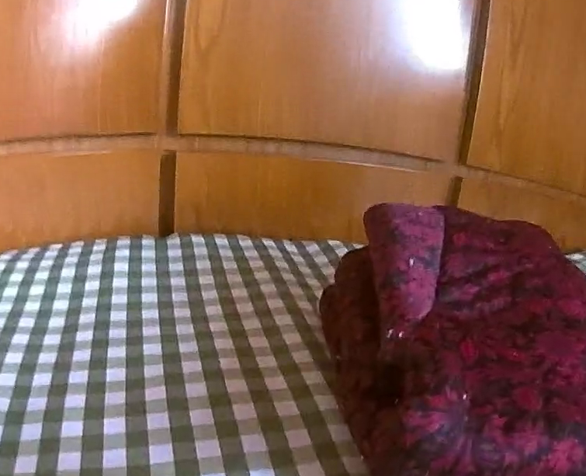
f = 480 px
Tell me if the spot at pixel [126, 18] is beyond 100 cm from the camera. No.
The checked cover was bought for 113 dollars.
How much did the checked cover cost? The checked cover cost 113 dollars.
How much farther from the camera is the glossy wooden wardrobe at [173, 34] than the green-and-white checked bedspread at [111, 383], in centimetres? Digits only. 18.4
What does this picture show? A folded dark red patterned cloth bundle lies on a green-and-white checked cover in front of glossy brown wooden panels.
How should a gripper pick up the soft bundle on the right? Pinch a thick fold and lift slowly.
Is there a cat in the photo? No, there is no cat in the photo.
